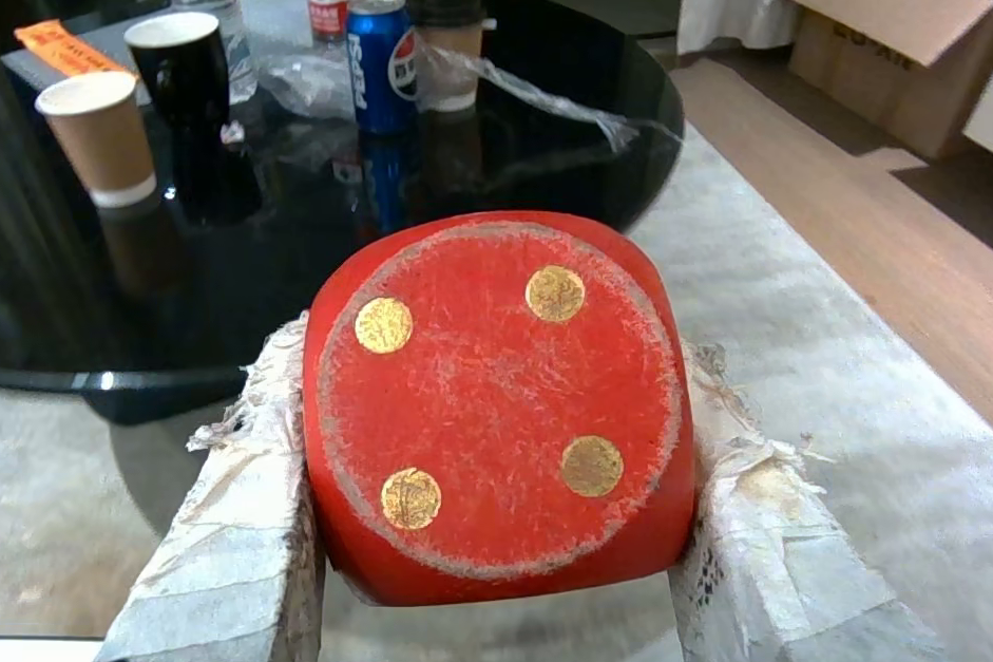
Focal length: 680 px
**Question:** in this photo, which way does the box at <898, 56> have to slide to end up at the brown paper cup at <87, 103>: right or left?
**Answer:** Left.

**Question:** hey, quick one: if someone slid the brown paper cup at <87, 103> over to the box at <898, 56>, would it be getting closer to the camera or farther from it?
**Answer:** Farther.

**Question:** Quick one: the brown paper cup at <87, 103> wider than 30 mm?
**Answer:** Yes.

